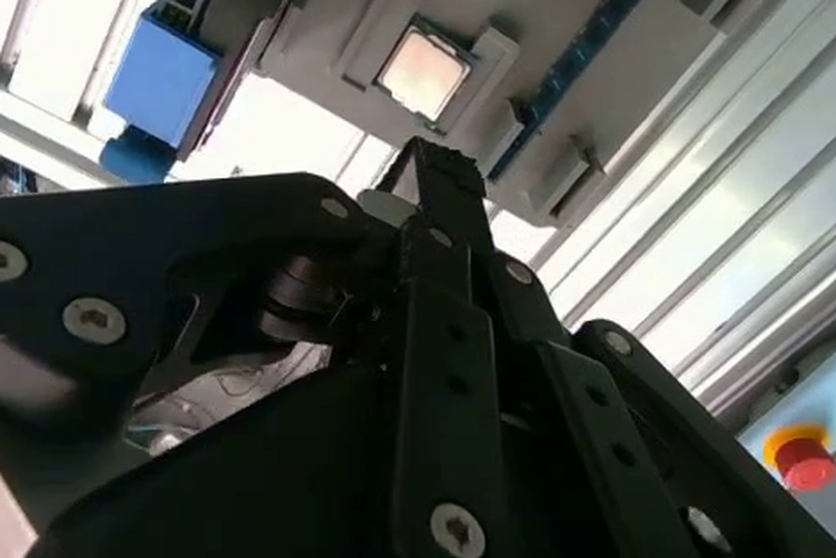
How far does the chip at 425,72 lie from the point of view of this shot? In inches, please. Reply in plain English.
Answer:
The depth of the chip at 425,72 is 12.3 inches.
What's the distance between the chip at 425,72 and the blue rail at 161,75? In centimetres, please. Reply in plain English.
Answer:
As the crow flies, the chip at 425,72 to the blue rail at 161,75 is 16.4 centimetres.
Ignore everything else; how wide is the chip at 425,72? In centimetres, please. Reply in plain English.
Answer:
The real width of the chip at 425,72 is roughly 3.1 centimetres.
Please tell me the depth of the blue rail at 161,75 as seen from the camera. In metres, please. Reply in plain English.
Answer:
Seen from the camera, the blue rail at 161,75 lies at a depth of 0.167 metres.
